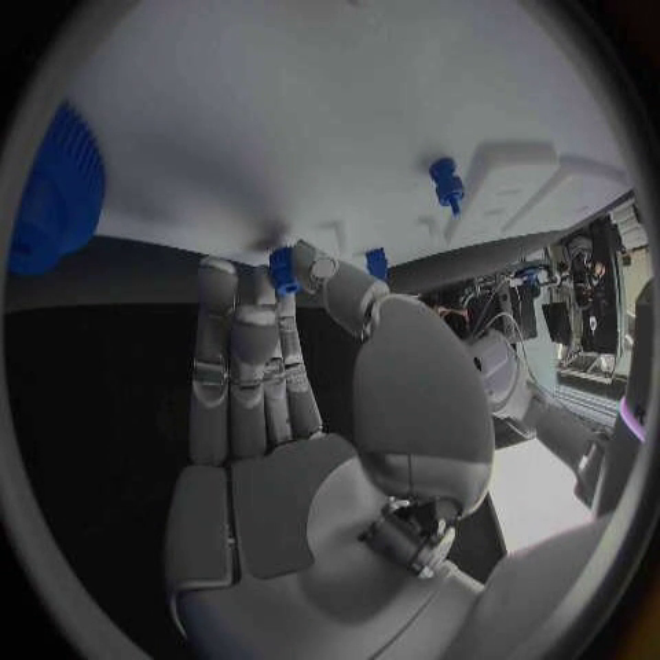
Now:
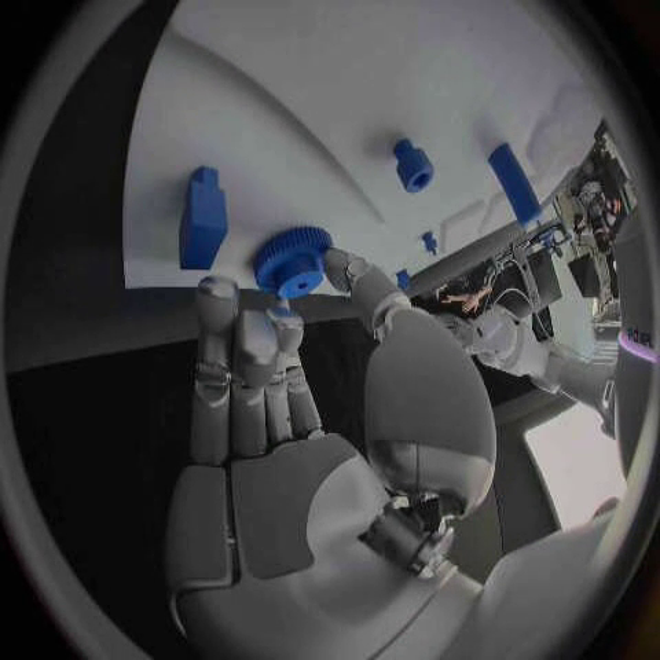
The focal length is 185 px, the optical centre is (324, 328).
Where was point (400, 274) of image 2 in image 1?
[373, 254]
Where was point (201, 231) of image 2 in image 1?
moved
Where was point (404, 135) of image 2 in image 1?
moved
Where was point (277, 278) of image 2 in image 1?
moved
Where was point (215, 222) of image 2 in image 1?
moved
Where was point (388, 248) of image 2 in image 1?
[349, 159]
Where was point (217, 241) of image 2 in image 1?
moved
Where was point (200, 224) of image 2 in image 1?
moved
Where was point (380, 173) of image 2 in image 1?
moved
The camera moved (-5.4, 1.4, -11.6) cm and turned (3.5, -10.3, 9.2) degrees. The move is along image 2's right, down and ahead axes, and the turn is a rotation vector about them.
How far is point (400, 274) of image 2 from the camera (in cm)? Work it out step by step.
Same point in image 1: (373, 254)
Lens distortion: too large to triangulate
Estimated depth ≈ 27.8 cm
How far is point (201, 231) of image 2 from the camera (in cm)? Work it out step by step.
Same point in image 1: it moved, so can't triangulate
Estimated depth ≈ 4.6 cm
